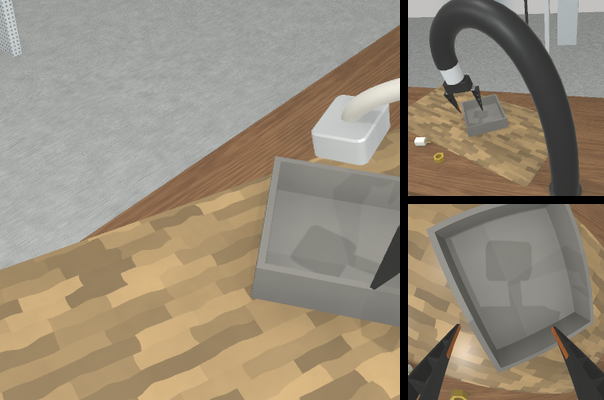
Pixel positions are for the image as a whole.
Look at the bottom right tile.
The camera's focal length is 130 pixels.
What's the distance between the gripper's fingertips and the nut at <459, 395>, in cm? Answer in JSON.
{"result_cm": 20}

